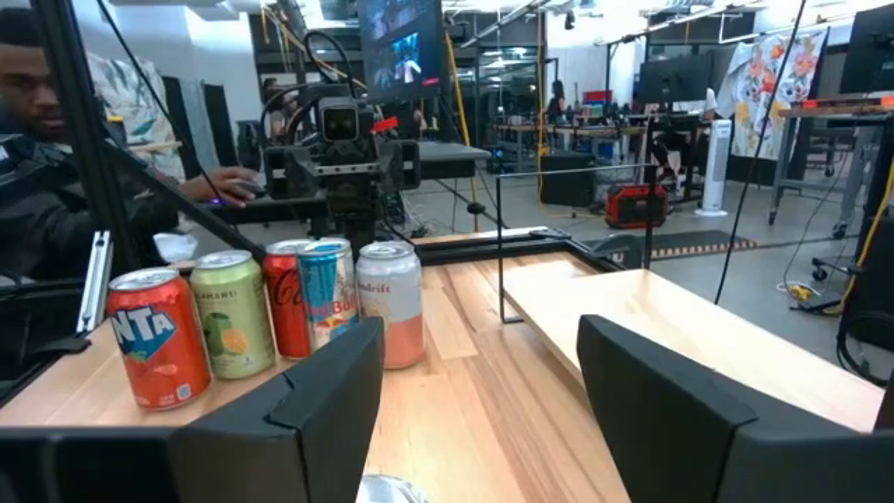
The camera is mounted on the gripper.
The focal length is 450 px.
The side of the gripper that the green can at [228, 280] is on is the left.
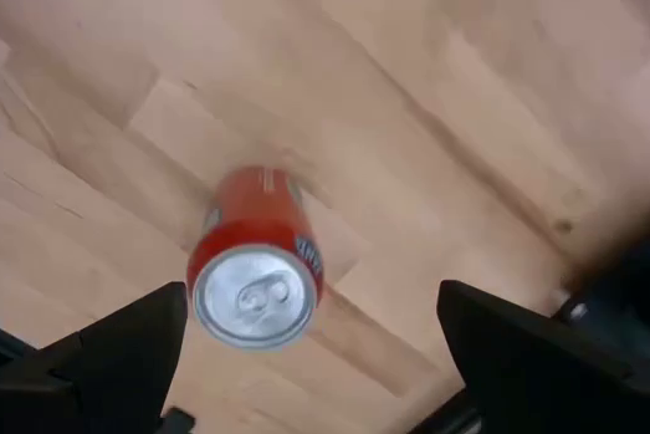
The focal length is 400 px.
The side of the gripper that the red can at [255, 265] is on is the left.
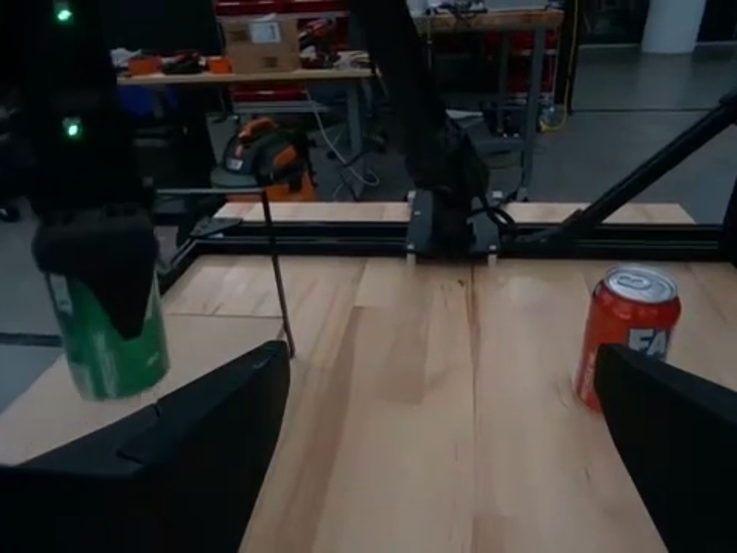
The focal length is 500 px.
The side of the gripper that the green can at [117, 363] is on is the left.
